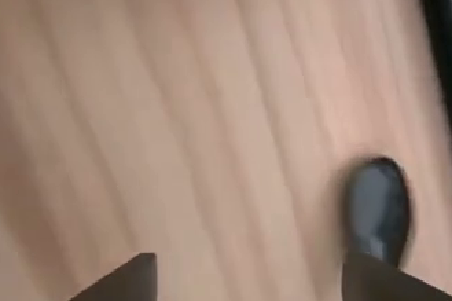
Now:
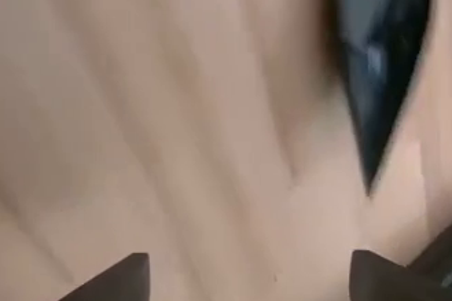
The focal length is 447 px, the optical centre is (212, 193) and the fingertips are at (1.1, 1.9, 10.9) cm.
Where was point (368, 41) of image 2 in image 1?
[372, 235]
